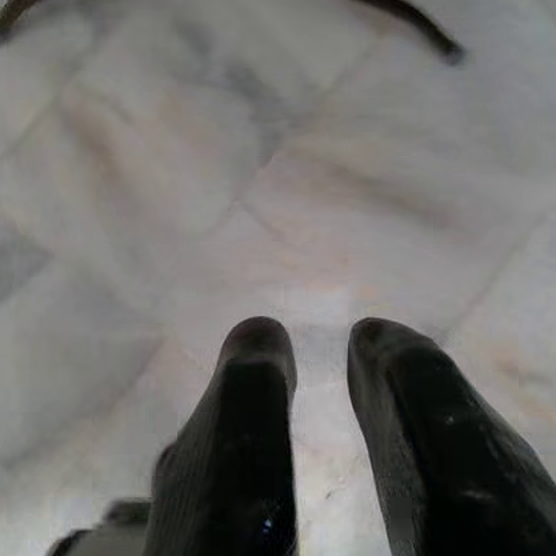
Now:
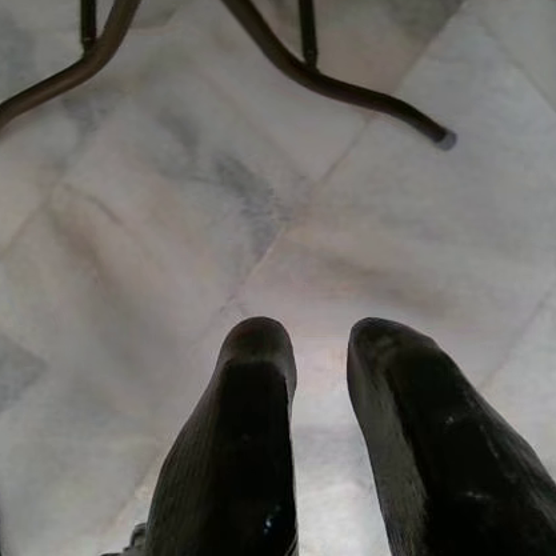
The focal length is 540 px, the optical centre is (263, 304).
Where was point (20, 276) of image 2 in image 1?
[30, 169]
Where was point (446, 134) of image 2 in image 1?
[453, 48]
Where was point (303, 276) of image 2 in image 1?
[308, 181]
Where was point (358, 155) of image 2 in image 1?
[367, 67]
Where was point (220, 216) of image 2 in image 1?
[229, 120]
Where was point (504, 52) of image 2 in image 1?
out of view
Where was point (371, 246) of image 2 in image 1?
[376, 155]
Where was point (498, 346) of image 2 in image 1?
[496, 257]
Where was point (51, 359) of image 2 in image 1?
[57, 250]
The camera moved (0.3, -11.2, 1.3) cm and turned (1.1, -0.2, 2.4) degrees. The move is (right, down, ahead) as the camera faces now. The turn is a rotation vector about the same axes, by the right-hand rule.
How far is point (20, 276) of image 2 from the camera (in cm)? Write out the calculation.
In image 1: (30, 169)
Lens distortion: small
Corrected for the turn = (30, 169) rotated by (-1.1, 0.2, -2.4) degrees = (28, 190)
Disparity in y = 190 − 276 = -86 px
Pixels from centre = 190 − 304 = -114 px
Depth = (focal length × move down − pixels from centre × move ahead) / disparity = (540 × (-11.2) − (-114) × 1.3) / (-86) = (-6048 − (-148.2)) / (-86) = -5899.8 / (-86) = 68.6 cm
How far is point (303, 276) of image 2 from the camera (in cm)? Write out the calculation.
In image 1: (308, 181)
Lens distortion: small
Corrected for the turn = (308, 181) rotated by (-1.1, 0.2, -2.4) degrees = (305, 190)
Disparity in y = 190 − 276 = -86 px
Pixels from centre = 190 − 304 = -114 px
Depth = (focal length × move down − pixels from centre × move ahead) / disparity = (540 × (-11.2) − (-114) × 1.3) / (-86) = (-6048 − (-148.2)) / (-86) = -5899.8 / (-86) = 68.6 cm
